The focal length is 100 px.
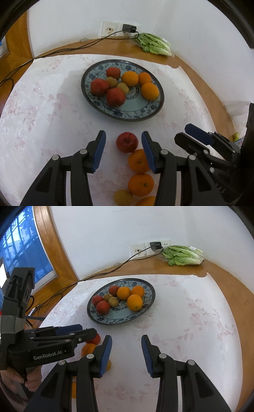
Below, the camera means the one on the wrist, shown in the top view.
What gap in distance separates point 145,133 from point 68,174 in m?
0.123

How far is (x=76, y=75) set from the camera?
0.199m

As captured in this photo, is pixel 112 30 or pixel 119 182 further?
pixel 112 30

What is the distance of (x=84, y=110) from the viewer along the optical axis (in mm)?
159

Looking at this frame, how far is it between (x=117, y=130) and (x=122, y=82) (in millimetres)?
90

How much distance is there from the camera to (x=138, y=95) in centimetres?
20.2

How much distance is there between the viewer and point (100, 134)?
10.6 cm

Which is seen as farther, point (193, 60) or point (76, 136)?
point (193, 60)

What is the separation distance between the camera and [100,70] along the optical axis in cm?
21.3

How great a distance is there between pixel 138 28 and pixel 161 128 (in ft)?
1.998

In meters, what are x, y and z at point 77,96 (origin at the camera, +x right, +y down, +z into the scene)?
(-0.087, -0.022, 0.169)

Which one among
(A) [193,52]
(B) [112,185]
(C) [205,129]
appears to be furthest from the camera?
(A) [193,52]

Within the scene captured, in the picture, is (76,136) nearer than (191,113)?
Yes

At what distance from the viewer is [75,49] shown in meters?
0.280

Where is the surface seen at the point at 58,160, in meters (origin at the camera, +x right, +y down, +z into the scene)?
(-0.054, 0.044, 0.061)

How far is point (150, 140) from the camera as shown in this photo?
0.095 metres

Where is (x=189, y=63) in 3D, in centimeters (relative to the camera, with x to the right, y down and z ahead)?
(43.8, -29.6, 47.4)

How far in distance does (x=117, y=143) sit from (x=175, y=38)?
2.305ft

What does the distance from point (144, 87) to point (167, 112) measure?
0.253 feet

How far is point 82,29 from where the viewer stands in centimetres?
29.5

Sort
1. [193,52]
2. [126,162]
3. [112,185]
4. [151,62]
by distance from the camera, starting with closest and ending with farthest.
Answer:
[112,185], [126,162], [151,62], [193,52]

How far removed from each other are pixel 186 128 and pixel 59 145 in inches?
8.20

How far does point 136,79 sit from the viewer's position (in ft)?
0.630
